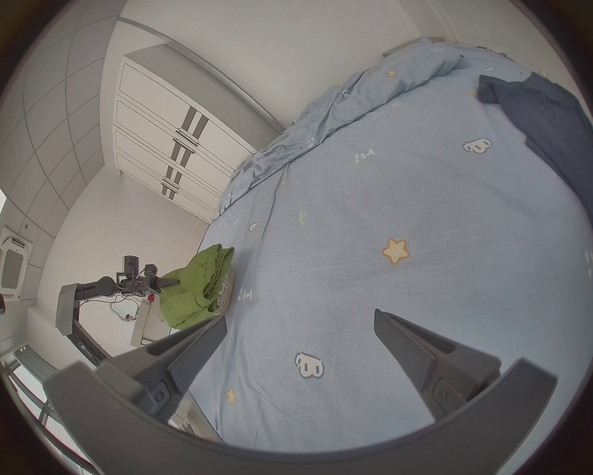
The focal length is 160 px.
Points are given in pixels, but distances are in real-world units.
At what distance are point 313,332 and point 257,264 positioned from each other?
239 mm

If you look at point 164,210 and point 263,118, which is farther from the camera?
point 164,210

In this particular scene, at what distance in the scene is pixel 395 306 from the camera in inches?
6.29

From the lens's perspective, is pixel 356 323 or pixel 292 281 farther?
pixel 292 281

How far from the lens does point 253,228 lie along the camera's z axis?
1.764ft

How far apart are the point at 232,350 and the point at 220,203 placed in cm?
99.2

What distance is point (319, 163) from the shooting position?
0.442 meters

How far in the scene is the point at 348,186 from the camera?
1.021 feet

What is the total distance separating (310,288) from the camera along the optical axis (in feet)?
0.850

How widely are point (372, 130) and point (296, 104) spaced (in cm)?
129.2

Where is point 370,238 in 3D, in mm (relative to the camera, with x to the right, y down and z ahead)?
(110, 1, 225)

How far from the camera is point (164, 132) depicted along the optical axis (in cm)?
100.7

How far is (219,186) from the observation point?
1.575 meters

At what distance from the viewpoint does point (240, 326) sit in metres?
0.334

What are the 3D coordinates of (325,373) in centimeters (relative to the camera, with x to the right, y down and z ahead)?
(3.8, 17.8, 17.1)

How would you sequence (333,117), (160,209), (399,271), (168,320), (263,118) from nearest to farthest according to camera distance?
(399,271), (168,320), (333,117), (263,118), (160,209)

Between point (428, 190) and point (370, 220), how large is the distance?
0.101m

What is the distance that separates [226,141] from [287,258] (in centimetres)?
125.8

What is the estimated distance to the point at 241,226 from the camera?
63.5 centimetres

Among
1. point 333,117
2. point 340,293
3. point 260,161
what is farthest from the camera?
point 260,161

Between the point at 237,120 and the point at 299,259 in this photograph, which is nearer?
the point at 299,259

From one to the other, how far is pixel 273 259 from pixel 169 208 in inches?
96.65

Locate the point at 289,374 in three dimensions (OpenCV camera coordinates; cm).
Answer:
(-1.1, 20.9, 20.2)
